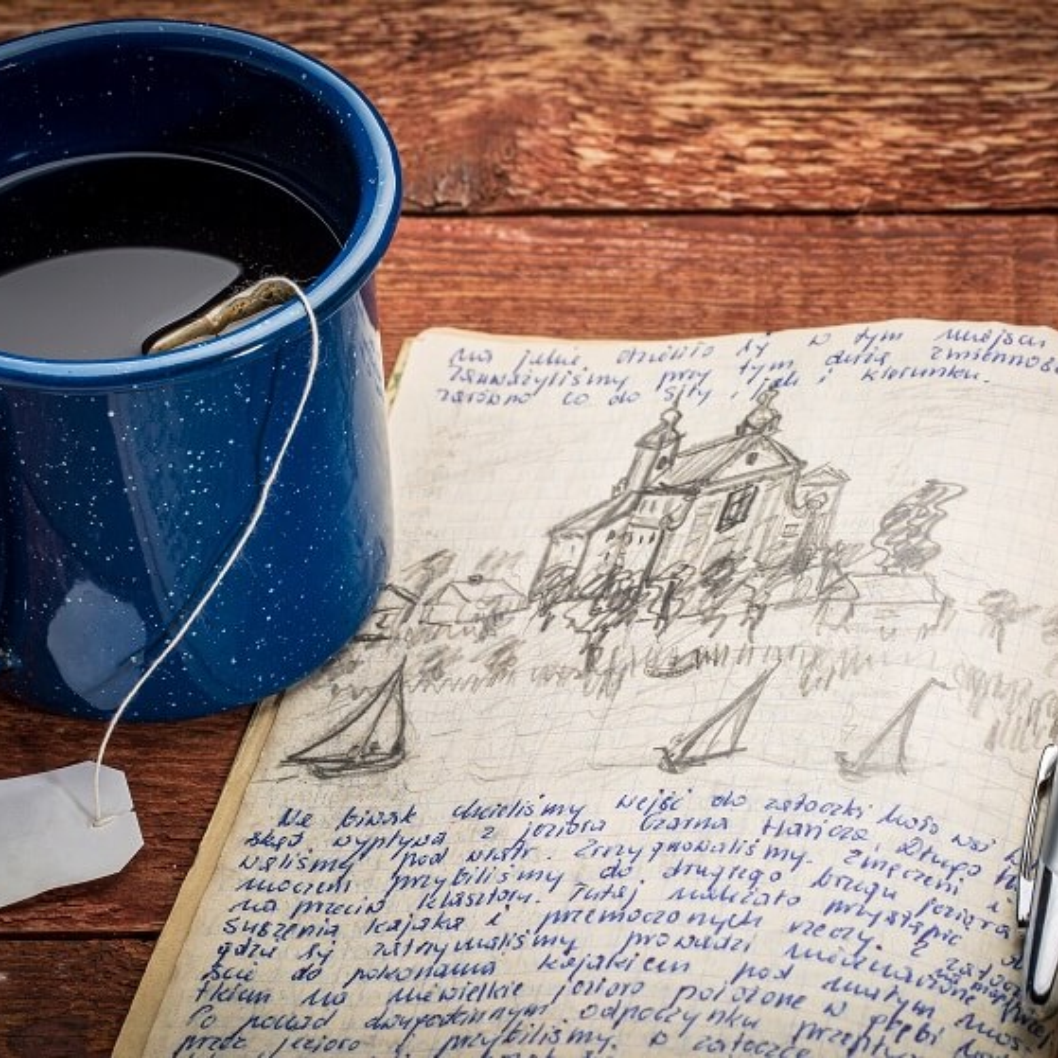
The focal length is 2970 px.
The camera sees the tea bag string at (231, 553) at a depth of 50.0 centimetres.
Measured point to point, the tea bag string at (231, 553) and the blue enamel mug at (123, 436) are 3.2 centimetres apart.
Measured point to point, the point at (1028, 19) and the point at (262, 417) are 26.4 centimetres apart.
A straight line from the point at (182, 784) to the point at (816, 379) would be 14.6 centimetres long.
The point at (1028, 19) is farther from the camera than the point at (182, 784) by 15.1 centimetres.
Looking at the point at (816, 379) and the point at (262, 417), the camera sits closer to the point at (262, 417).
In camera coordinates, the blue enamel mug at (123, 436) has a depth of 47.8 centimetres.
